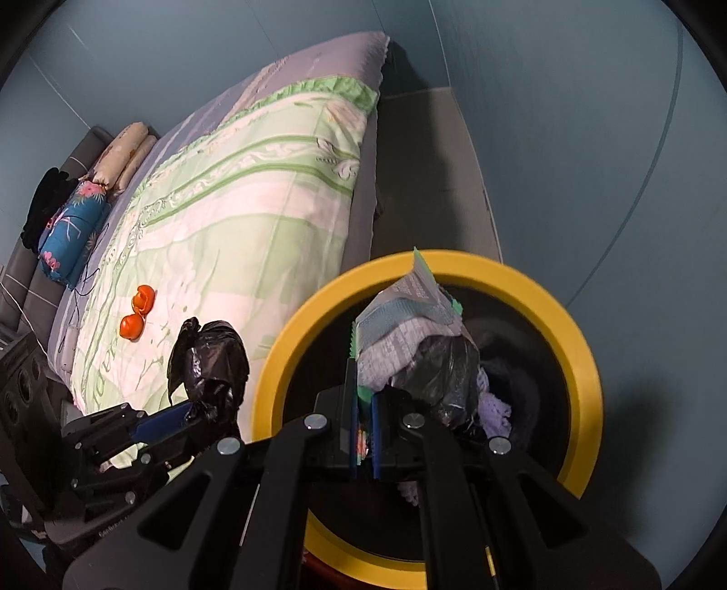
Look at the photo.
Tell me whether the spot at (x=257, y=153) is closer to the camera than the green floral cover at (x=255, y=209). No
How much farther from the viewer is the spot at (x=478, y=223) than the spot at (x=198, y=335), in centimeters? Roughly is fine. Just the number. 69
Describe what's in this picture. Black gripper jaws hold crumpled trash over a round black bin with a yellow rim, with another gripper holding a black plastic bag beside a bed.
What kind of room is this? A bedroom
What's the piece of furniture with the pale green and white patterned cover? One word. Bed
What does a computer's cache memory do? It keeps frequently used data close to the processor so it can be read faster.
how much behind the spot at (x=330, y=463) is the spot at (x=559, y=197)
(in centimeters) Roughly is fine. Just the number. 21
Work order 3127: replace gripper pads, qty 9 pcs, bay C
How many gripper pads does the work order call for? It calls for 9 pcs.
